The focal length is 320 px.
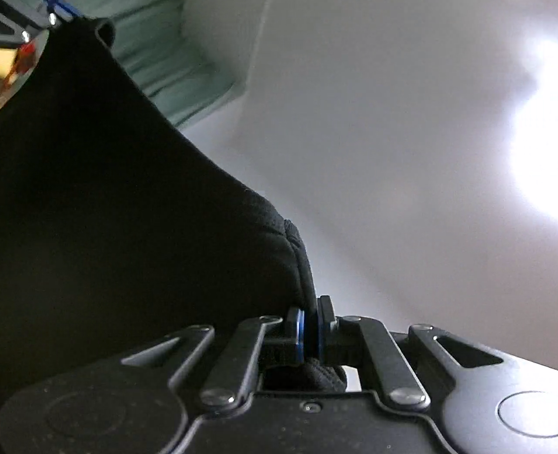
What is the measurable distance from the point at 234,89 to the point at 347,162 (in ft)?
2.312

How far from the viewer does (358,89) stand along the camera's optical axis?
1056mm

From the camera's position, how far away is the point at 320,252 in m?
1.738

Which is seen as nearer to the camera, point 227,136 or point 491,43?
point 491,43

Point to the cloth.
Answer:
[88,209]

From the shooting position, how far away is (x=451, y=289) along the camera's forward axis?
4.200 feet

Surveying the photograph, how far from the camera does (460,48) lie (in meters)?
0.701

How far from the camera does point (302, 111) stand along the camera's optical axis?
1320mm

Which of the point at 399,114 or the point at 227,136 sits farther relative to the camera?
the point at 227,136

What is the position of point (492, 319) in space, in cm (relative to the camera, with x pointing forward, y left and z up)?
(119.3, -95.6, -42.7)

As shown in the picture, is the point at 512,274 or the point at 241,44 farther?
the point at 241,44

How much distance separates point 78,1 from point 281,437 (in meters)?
1.517

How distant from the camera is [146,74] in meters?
1.364

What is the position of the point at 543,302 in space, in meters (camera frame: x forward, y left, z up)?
(0.939, -1.038, -0.307)

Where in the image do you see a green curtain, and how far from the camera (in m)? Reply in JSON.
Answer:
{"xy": [149, 26], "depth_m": 1.323}

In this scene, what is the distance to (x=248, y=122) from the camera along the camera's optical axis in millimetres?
1649

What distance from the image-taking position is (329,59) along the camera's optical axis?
1.057 m

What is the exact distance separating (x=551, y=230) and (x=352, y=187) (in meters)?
0.846

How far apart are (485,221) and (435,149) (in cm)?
31.8
